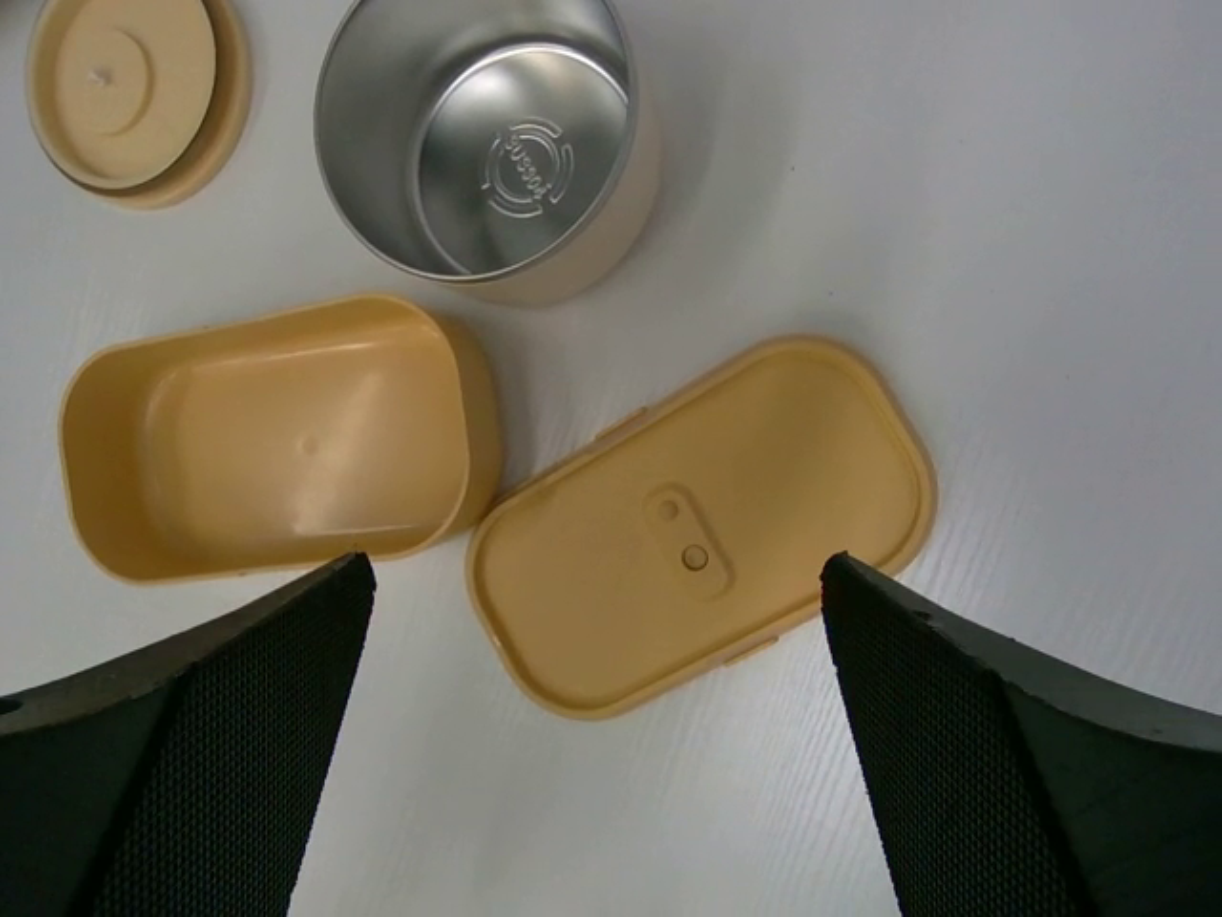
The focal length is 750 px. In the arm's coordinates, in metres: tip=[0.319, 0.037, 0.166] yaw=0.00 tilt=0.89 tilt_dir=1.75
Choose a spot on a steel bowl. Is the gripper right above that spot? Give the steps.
Steel bowl: at (489, 148)
Going straight down, the gripper lands at: (679, 516)
Offset right in the image ≈ -0.079 m
Offset up in the image ≈ 0.149 m
Image right, in the arm's axes = (cos(yaw), sin(yaw)) = (cos(0.00), sin(0.00)) = (1.000, 0.000)
Image up, in the arm's axes = (-sin(yaw), cos(yaw)) = (0.000, 1.000)
Move = offset right × image right + offset up × image up = -0.079 × (1.000, 0.000) + 0.149 × (0.000, 1.000) = (-0.079, 0.149) m
Target = tip + move = (0.319, 0.037) + (-0.079, 0.149) = (0.240, 0.186) m
Length of the move = √((-0.079)² + 0.149²) = 0.169 m
Lined up (within 0.02 m)? 0.169 ≥ 0.02, so no
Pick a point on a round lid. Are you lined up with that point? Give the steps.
Round lid: at (121, 77)
Going straight down, the gripper lands at: (679, 516)
Offset right in the image ≈ -0.258 m
Offset up in the image ≈ 0.197 m
Image right, in the arm's axes = (cos(yaw), sin(yaw)) = (cos(0.00), sin(0.00)) = (1.000, 0.000)
Image up, in the arm's axes = (-sin(yaw), cos(yaw)) = (0.000, 1.000)
Move = offset right × image right + offset up × image up = -0.258 × (1.000, 0.000) + 0.197 × (0.000, 1.000) = (-0.258, 0.197) m
Target = tip + move = (0.319, 0.037) + (-0.258, 0.197) = (0.061, 0.234) m
Length of the move = √((-0.258)² + 0.197²) = 0.325 m
Lined up (within 0.02 m)? 0.325 ≥ 0.02, so no
